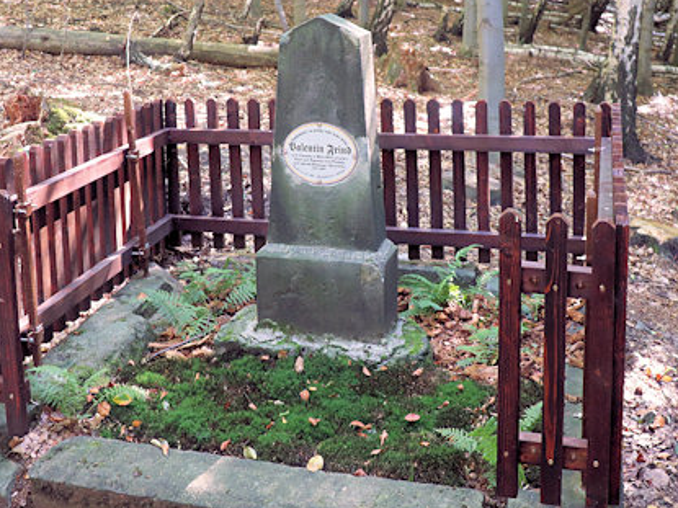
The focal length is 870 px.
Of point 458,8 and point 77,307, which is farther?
point 458,8

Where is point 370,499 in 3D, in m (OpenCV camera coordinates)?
(0.15, 1.15, 4.07)

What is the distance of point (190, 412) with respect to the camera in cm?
497

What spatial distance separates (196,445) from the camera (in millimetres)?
4747

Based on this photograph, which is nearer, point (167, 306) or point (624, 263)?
point (624, 263)

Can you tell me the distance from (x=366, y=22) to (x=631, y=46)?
5.35 m

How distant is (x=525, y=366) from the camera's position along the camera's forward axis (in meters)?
5.52

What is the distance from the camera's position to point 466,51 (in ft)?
54.5

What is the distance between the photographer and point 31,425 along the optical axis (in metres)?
4.89

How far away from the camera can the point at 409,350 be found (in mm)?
5648

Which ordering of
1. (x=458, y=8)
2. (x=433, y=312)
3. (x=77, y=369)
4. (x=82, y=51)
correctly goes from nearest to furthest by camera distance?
1. (x=77, y=369)
2. (x=433, y=312)
3. (x=82, y=51)
4. (x=458, y=8)

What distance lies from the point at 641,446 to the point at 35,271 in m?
3.74

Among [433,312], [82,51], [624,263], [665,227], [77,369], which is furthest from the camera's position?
[82,51]

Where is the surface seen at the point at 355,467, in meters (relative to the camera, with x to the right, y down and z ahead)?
(0.08, 1.11, 4.51)

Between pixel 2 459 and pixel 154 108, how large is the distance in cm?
342

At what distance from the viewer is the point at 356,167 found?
5536 millimetres

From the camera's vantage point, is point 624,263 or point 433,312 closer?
point 624,263

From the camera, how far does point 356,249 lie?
5.68 m

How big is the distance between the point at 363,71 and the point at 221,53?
9327 millimetres

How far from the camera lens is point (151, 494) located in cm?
418

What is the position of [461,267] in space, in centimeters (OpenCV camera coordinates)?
(97, 10, 694)

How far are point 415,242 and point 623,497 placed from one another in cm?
327

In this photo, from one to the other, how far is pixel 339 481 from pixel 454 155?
3.50 m
